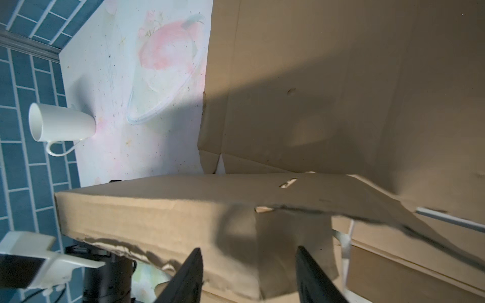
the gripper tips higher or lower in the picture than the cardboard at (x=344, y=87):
Lower
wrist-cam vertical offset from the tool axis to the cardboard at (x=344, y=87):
Up: 6.6 cm
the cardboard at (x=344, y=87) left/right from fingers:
Right: 12.2 cm
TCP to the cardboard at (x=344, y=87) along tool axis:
16.0 cm
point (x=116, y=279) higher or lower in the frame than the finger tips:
Lower
